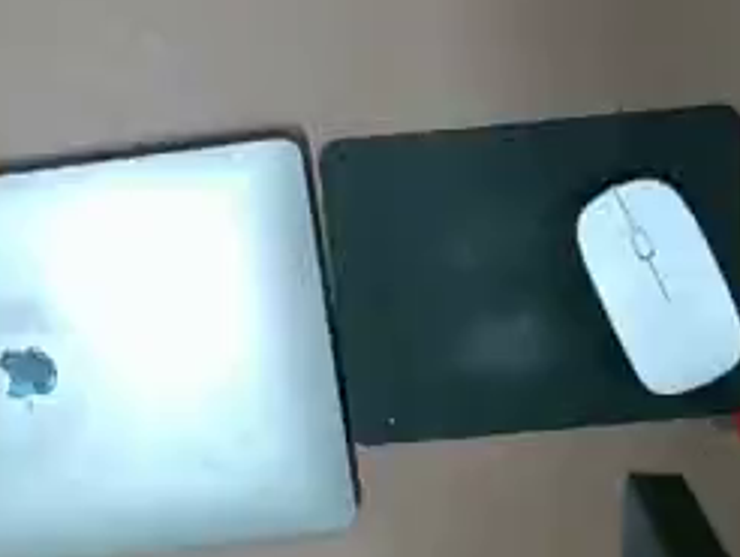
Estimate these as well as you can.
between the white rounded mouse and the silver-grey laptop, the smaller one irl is the white rounded mouse.
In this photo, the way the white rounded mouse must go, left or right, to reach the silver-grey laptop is left.
